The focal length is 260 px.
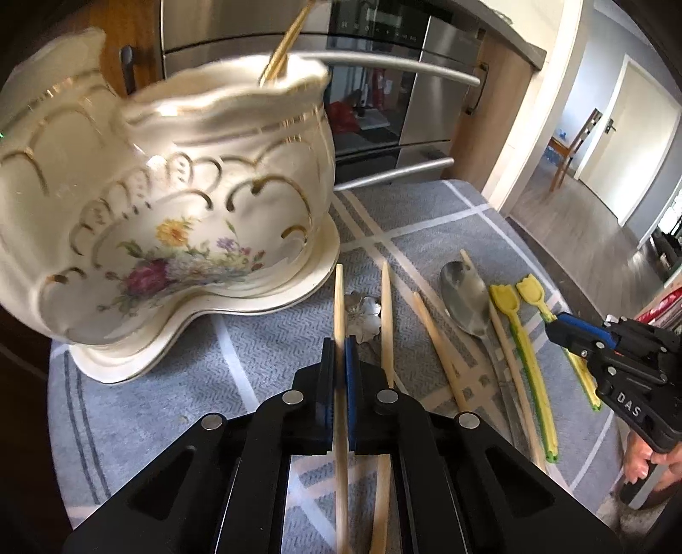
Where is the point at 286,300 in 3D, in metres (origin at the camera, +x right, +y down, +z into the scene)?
(-0.027, 0.009, 0.126)

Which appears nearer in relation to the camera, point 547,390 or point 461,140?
point 547,390

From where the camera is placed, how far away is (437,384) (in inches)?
5.17

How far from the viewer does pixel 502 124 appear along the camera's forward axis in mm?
673

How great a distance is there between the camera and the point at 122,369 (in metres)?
0.091

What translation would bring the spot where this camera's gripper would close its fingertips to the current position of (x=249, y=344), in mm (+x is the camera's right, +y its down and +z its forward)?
(-49, -1, 1)

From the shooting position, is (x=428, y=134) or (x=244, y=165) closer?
(x=244, y=165)

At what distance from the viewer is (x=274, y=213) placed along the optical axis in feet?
0.266

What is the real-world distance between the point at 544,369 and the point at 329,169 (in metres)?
0.188

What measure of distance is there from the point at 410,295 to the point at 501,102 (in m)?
0.878

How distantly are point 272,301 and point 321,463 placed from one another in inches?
3.26

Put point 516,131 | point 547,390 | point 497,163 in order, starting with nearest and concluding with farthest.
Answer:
point 547,390 → point 516,131 → point 497,163

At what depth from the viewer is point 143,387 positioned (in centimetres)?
10.6

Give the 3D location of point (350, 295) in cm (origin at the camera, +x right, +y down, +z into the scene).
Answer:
(0.5, 0.8, 15.7)

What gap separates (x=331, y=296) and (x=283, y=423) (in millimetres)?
96

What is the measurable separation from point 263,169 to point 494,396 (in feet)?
0.539

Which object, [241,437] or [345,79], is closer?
[241,437]

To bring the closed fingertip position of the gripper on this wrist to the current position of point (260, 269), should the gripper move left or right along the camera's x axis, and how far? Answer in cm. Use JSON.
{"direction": "left", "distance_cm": 3.2}

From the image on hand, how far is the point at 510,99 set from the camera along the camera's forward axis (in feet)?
1.909

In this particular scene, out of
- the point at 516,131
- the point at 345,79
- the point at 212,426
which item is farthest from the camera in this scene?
the point at 516,131

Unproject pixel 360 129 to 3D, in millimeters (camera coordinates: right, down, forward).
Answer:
(32, -252, 384)

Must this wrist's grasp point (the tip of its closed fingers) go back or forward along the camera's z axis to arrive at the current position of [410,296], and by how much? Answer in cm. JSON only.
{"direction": "forward", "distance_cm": 3.2}

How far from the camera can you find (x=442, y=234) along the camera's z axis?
20.0cm

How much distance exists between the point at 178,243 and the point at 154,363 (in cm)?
6.8

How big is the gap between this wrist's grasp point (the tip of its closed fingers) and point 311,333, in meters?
0.020

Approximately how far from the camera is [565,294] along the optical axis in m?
0.884

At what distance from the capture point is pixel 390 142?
0.445m
